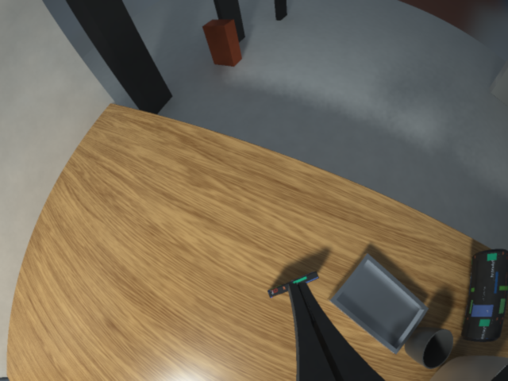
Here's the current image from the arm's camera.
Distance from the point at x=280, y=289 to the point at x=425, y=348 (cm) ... 22.4 centimetres
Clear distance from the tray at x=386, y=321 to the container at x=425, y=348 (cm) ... 0.6 centimetres
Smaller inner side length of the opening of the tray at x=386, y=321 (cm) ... 5.8 centimetres
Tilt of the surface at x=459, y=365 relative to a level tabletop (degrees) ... 80 deg
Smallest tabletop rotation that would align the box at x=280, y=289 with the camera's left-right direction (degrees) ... 20 deg
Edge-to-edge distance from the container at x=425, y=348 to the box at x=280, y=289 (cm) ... 15.2 centimetres
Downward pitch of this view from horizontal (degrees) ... 66 deg
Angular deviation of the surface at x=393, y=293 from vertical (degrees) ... 89 deg
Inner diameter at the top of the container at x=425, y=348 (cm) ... 4.6 centimetres
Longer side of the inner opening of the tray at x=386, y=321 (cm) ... 10.8 centimetres
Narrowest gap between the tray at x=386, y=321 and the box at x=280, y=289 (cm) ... 2.8 centimetres
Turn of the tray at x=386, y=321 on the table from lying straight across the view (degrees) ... 45 deg
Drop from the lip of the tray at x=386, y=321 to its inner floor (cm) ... 1.0 centimetres
